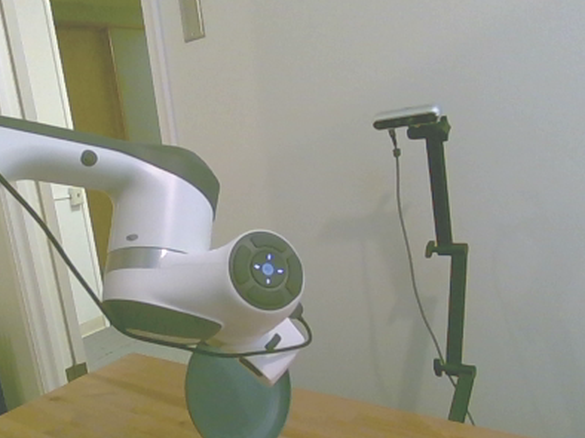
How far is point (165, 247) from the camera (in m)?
0.51
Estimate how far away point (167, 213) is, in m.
0.51
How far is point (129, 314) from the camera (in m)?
0.50
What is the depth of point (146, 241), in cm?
50.6
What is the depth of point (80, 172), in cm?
50.1
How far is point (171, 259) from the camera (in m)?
0.50
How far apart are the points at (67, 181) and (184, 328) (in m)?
0.17
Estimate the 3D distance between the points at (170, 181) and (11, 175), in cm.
13.4
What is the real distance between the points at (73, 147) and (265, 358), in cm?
28.8
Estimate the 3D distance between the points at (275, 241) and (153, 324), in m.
0.13
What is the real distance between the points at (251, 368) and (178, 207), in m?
0.21
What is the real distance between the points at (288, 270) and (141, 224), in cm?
13.4
